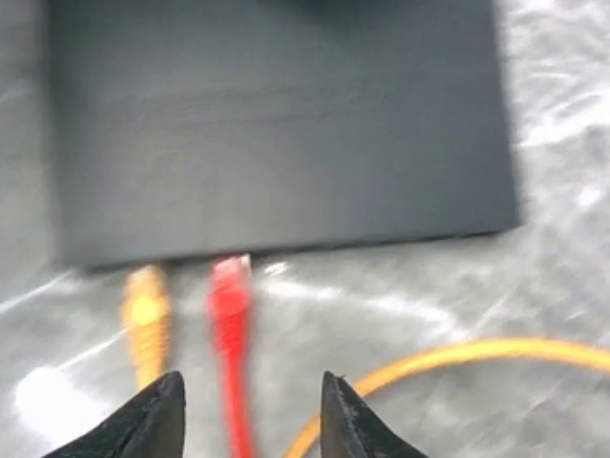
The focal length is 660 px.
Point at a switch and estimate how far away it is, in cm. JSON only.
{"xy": [277, 104], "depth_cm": 22.4}
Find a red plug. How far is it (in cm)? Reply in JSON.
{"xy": [230, 286], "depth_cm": 22.8}
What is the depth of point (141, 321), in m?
0.23
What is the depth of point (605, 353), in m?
0.25
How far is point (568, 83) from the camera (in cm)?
25.2
